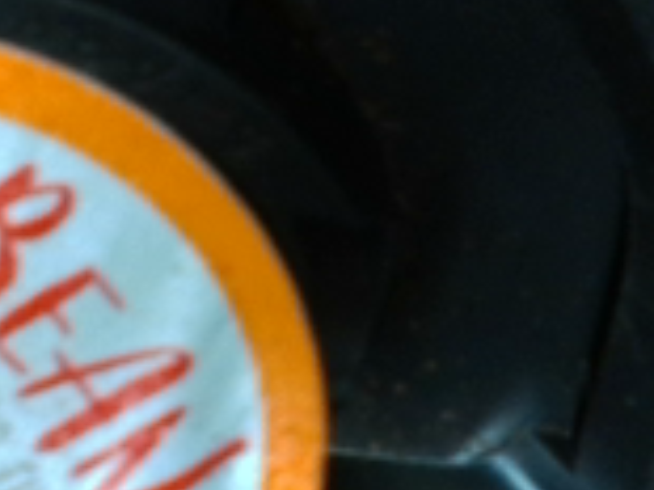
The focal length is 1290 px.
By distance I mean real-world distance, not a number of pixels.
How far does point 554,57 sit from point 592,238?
1.9 centimetres

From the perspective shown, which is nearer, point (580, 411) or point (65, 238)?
point (65, 238)

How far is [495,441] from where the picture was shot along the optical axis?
12.2 centimetres

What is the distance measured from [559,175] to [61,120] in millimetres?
42

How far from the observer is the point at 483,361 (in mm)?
114

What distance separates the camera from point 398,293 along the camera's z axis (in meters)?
0.108

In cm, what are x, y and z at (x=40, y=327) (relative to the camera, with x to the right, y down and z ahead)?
(-1.6, 0.5, 7.2)

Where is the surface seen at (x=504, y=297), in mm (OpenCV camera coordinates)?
(15, 4, 107)

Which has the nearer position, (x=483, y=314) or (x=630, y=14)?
(x=630, y=14)

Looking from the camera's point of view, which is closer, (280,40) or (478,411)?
(280,40)

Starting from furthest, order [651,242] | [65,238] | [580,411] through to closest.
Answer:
[580,411] > [651,242] > [65,238]

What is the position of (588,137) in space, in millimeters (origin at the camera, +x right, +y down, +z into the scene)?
(19, -8, 93)

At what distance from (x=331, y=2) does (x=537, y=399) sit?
0.152 ft

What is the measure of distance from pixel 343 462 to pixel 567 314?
3.0cm

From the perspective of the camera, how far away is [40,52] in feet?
0.269

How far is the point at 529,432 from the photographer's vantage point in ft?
0.394

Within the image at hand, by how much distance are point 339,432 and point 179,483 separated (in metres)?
0.049

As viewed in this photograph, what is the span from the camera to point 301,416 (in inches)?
2.97

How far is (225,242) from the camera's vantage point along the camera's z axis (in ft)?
0.236

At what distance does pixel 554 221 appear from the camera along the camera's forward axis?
10.0cm

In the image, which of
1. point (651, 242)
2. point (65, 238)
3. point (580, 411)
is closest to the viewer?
point (65, 238)

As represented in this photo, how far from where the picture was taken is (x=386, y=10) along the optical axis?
87 mm

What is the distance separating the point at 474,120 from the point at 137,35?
0.086 feet
